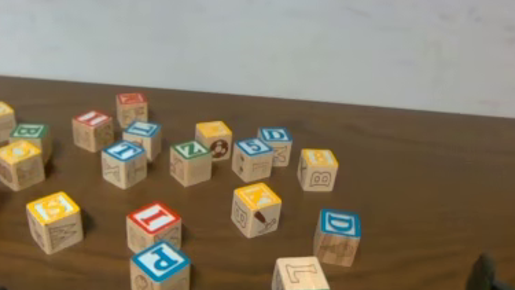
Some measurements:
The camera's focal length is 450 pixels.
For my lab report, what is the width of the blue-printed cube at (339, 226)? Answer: 3 cm.
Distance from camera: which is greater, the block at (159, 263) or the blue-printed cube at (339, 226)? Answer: The blue-printed cube.
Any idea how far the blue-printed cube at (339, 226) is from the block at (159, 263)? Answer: 14 cm.
